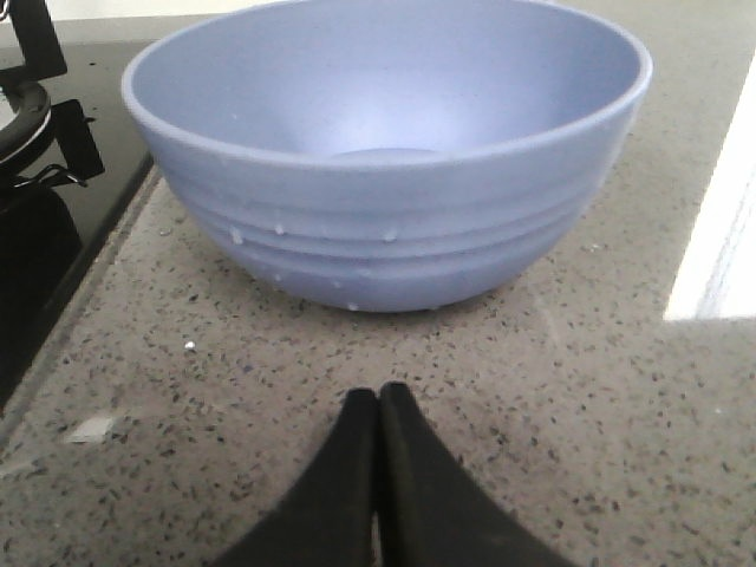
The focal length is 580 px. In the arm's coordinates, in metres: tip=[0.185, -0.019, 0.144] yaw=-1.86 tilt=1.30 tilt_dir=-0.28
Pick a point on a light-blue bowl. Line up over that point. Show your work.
Light-blue bowl: pixel (313, 188)
Going straight down, the gripper lands at: (392, 511)
Error right in the picture: about -0.013 m
Error up in the picture: about 0.032 m
Picture right, in the arm's axes = (cos(yaw), sin(yaw)) = (cos(-1.86), sin(-1.86)) = (-0.285, -0.958)
Picture up, in the arm's axes = (-sin(yaw), cos(yaw)) = (0.958, -0.285)
Move = error right * picture right + error up * picture up = -0.013 * (-0.285, -0.958) + 0.032 * (0.958, -0.285) = (0.034, 0.003) m
Target = tip + move = (0.185, -0.019) + (0.034, 0.003) = (0.219, -0.016) m
Distance to move = sqrt(0.034^2 + 0.003^2) = 0.034 m
Lined up to begin with (within 0.02 m)? 0.034 >= 0.02, so no
